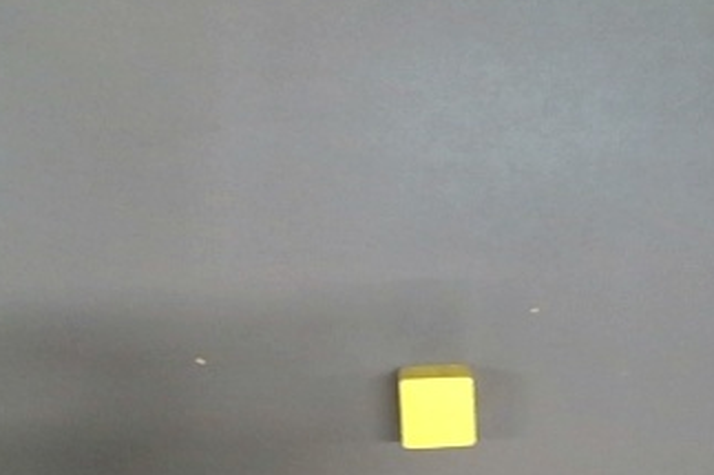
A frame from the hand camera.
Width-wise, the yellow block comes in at 50 mm.
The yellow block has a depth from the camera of 587 mm.
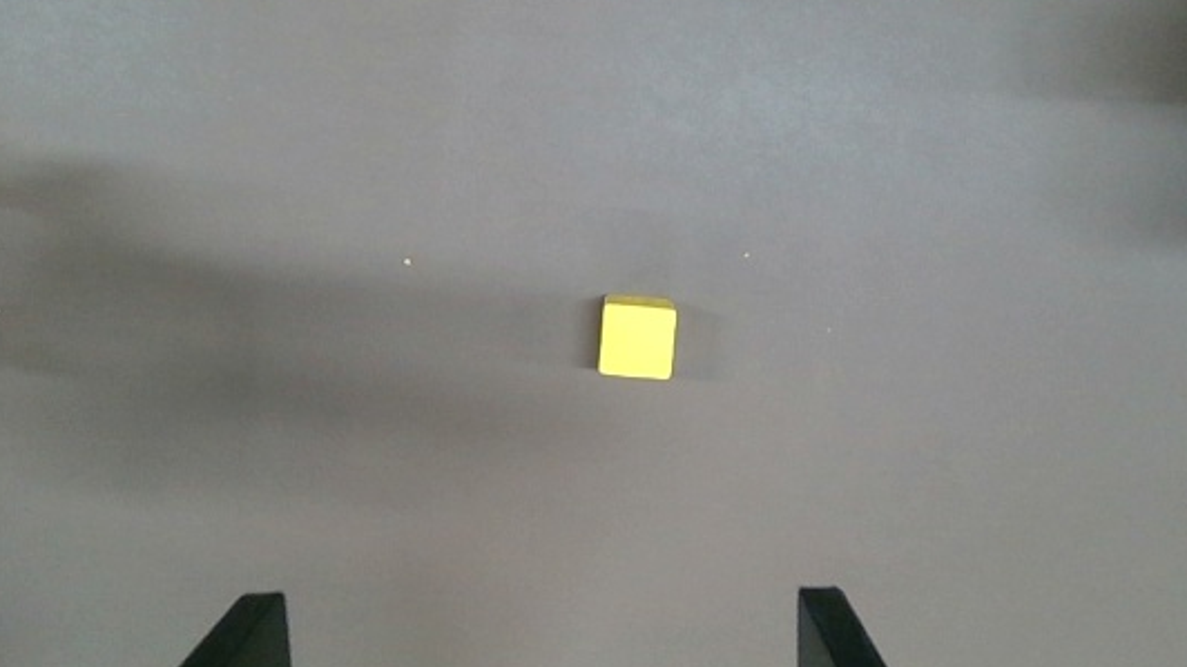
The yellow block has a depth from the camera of 590 mm.
